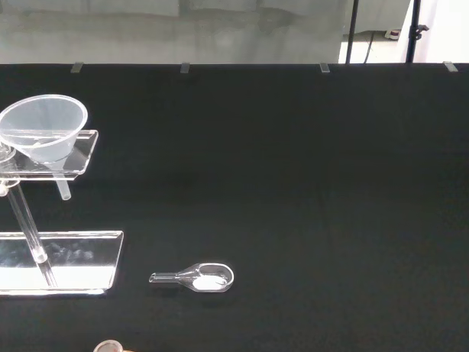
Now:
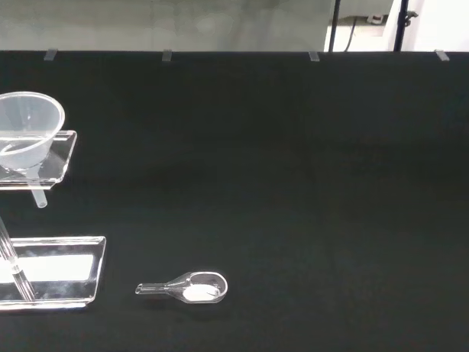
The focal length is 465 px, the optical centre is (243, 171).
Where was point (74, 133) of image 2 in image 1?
[96, 132]
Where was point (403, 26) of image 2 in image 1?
[414, 39]
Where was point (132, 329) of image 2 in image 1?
[145, 313]
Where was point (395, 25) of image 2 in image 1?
[407, 39]
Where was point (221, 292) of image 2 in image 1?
[227, 282]
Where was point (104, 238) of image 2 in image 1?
[122, 232]
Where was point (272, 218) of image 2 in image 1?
[278, 217]
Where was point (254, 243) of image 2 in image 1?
[261, 239]
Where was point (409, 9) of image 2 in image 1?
[420, 23]
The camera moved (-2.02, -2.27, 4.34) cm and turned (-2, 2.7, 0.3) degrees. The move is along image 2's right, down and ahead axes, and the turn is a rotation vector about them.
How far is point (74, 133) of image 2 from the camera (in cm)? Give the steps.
Same point in image 1: (96, 132)
Lens distortion: small
Without the rotation = (96, 132) rotated by (2, -2.7, -0.3) degrees = (71, 116)
Parallax in y = 116 - 133 = -17 px
Pixels from centre = 116 - 171 = -55 px
Depth = (focal length * move down - pixels from centre * move ahead) / parallax = (465 * (-2.27) - (-55) * 4.34) / (-17) = (-1055.55 - (-238.7)) / (-17) = -816.85 / (-17) = 48.1 cm
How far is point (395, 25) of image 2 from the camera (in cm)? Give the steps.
Same point in image 1: (407, 39)
Lens distortion: small
Without the rotation = (407, 39) rotated by (2, -2.7, -0.3) degrees = (384, 23)
Parallax in x = 384 - 395 = -11 px
Pixels from centre = 384 - 243 = 141 px
Depth = (focal length * move right - pixels from centre * move ahead) / parallax = (465 * (-2.02) - 141 * 4.34) / (-11) = (-939.3 - 611.94) / (-11) = -1551.24 / (-11) = 141.0 cm
